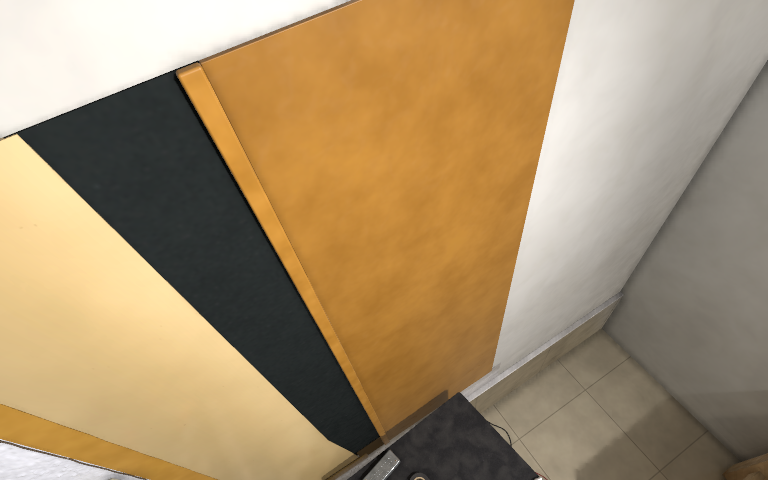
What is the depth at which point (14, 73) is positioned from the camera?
308 mm

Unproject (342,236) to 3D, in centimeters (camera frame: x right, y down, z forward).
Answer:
(-6.1, -0.5, 61.5)

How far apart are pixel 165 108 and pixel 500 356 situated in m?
1.45

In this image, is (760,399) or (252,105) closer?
(252,105)

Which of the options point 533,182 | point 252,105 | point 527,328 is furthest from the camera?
point 527,328

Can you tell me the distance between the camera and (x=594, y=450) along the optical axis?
1847mm

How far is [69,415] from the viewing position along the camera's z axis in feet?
1.87

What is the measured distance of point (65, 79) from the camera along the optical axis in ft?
1.07

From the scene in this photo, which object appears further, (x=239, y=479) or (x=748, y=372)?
(x=748, y=372)

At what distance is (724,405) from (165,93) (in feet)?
7.17

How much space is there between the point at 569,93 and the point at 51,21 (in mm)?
668

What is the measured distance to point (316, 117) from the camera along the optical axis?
458mm

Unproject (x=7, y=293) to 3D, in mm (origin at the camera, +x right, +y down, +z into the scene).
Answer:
(-367, 52, 411)

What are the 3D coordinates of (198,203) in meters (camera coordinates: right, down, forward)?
(-0.201, -0.040, 0.458)

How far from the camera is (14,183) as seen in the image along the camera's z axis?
1.154ft

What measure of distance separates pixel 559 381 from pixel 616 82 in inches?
65.96

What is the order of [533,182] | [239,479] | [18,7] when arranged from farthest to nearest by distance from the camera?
[239,479] → [533,182] → [18,7]

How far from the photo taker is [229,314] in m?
0.61

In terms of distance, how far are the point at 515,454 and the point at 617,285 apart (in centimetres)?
93.3

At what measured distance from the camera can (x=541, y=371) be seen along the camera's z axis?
2077mm

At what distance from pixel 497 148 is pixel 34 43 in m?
0.57

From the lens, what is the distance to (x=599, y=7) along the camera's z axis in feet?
1.93

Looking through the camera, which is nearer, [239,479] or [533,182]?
[533,182]
